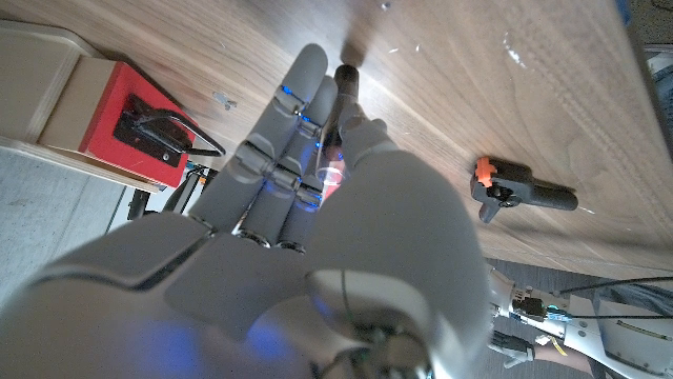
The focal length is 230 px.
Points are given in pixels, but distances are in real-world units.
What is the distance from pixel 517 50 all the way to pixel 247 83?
0.204 meters

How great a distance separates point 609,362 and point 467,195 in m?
0.286

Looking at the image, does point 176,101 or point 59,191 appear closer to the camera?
point 176,101

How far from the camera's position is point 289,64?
0.593ft

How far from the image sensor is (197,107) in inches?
11.83

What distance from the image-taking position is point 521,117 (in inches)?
6.60

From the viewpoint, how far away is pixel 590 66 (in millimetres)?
122

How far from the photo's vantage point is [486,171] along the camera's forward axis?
0.225m

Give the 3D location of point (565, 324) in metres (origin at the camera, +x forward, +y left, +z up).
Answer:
(0.350, -0.351, -0.180)

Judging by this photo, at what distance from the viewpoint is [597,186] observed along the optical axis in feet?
0.740

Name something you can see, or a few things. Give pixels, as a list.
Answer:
- dark lipstick [344, 94]

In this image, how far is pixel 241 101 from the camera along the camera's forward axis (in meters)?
0.254

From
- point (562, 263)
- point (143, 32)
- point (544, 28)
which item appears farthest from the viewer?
point (562, 263)

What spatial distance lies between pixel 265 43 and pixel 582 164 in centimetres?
27.5

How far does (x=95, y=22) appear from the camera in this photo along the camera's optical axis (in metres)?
0.195

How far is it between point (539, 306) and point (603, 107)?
0.352 m

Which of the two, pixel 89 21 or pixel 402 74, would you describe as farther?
pixel 89 21

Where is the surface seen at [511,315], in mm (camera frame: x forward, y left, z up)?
(416, -321, -198)
